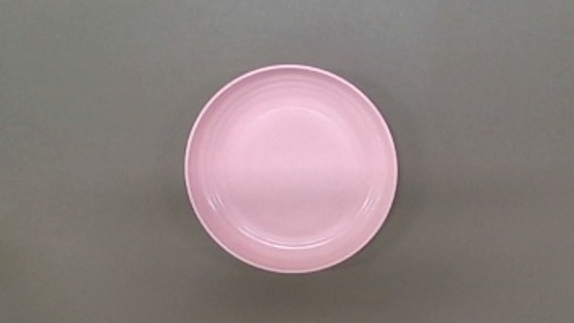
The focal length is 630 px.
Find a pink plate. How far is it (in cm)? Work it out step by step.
Position in the image: (291, 168)
Opposite edges: (185, 168), (396, 168)
Size in the image = 396 - 185 = 211 px
True size ≈ 19.9 cm
Depth = focal length * true size / size in the image = 630 * 19.9 / 211 = 59.4 cm
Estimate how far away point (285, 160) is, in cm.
60.8
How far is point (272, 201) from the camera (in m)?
0.616
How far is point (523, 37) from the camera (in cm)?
57.8
